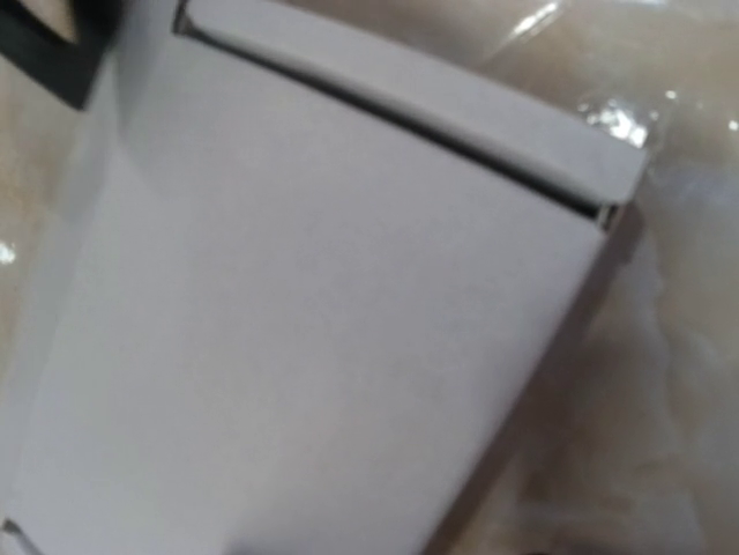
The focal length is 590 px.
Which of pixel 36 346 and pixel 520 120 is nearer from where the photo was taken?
pixel 520 120

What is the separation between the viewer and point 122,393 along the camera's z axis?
3.91 inches

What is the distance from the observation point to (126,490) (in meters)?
0.10

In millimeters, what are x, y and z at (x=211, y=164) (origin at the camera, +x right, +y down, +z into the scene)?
(-25, -18, 93)

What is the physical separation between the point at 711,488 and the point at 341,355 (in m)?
0.07

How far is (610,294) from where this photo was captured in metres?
0.09

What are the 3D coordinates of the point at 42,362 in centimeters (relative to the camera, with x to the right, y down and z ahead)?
(-6.4, 1.7, 10.8)

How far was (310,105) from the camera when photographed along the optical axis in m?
0.09

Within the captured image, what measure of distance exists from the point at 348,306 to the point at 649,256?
5.1cm

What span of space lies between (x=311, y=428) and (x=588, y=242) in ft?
0.16

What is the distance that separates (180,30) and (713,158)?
0.09 m

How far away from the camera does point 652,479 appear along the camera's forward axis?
9.0cm

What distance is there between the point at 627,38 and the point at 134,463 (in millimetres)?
114

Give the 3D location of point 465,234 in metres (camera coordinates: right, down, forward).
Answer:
(0.014, -0.006, 0.078)

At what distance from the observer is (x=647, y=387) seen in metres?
0.09

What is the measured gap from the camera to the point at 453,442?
79 mm

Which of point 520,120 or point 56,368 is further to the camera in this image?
point 56,368

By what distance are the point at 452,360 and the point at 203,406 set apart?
42 mm

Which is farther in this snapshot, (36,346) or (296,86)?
(36,346)

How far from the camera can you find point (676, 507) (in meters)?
0.09

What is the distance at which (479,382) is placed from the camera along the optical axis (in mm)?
78
